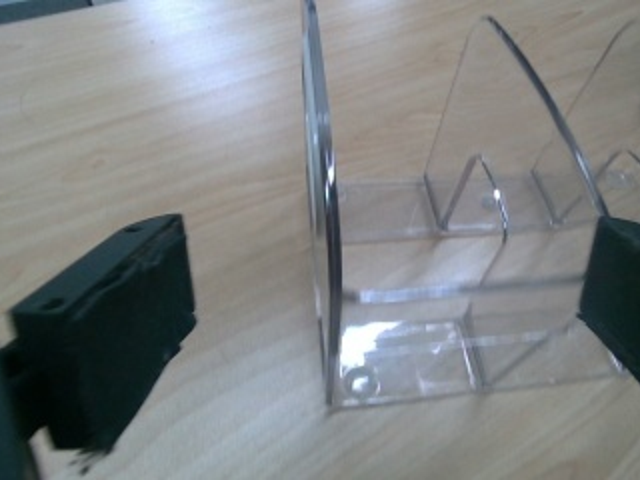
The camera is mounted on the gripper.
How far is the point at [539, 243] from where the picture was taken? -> 26.4 centimeters
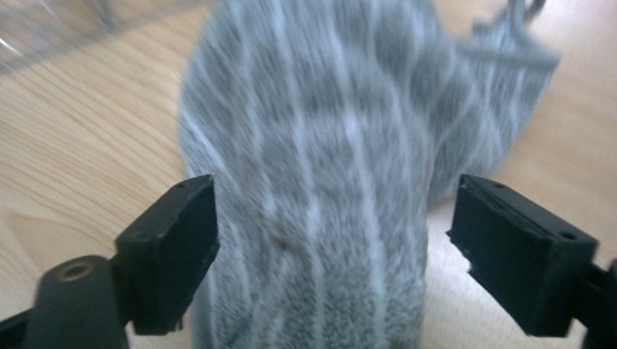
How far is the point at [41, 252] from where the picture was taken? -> 14.7 centimeters
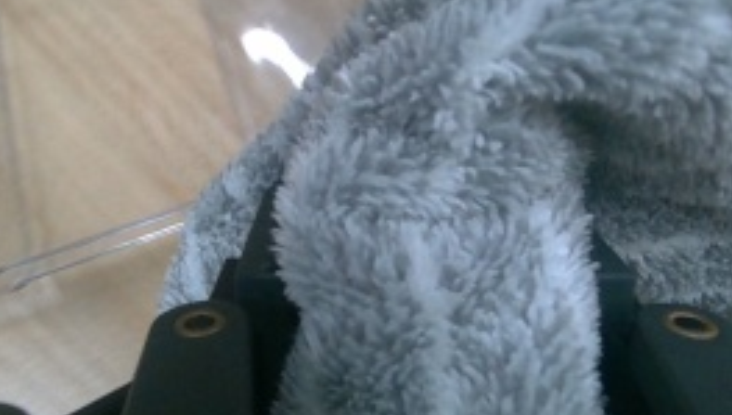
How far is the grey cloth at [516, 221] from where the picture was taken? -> 7.3 centimeters
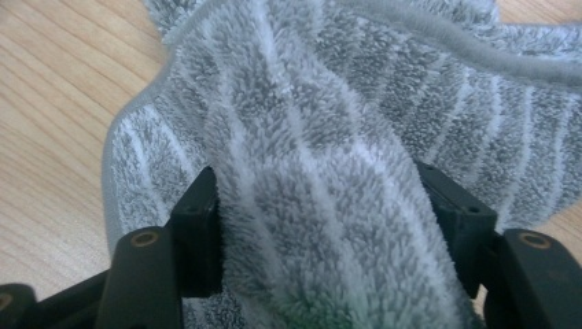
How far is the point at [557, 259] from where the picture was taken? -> 6.0 centimeters
